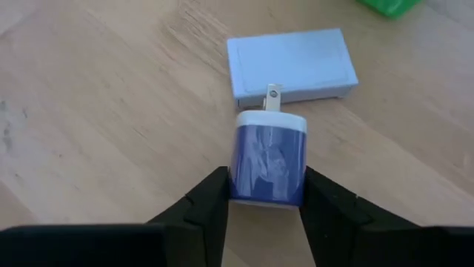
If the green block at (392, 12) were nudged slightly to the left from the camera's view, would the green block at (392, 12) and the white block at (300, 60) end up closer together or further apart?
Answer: closer together
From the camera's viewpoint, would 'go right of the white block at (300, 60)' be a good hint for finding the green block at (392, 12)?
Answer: yes
